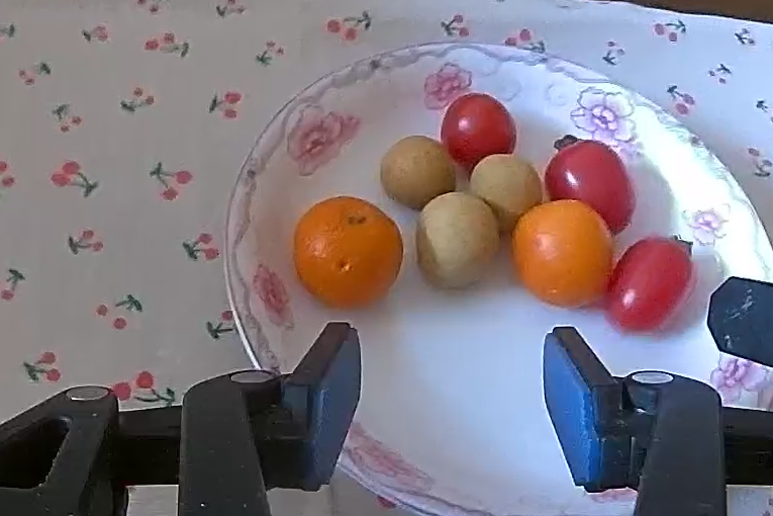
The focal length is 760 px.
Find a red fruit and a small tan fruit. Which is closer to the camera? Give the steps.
Red fruit: at (585, 172), depth ≈ 26.7 cm
Small tan fruit: at (456, 241), depth ≈ 24.0 cm
Depths: 24.0 < 26.7
Answer: small tan fruit
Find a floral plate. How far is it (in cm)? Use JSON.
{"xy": [450, 437], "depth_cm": 21.9}
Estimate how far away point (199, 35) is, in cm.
31.4
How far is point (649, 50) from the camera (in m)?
0.366
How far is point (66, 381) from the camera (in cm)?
20.4
